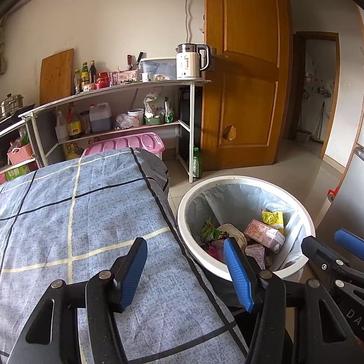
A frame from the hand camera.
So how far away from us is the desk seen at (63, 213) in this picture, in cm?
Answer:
26.4cm.
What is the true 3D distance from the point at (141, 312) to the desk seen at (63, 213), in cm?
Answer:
Close to 23.4cm.
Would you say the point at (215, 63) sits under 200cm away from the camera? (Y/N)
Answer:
Y.
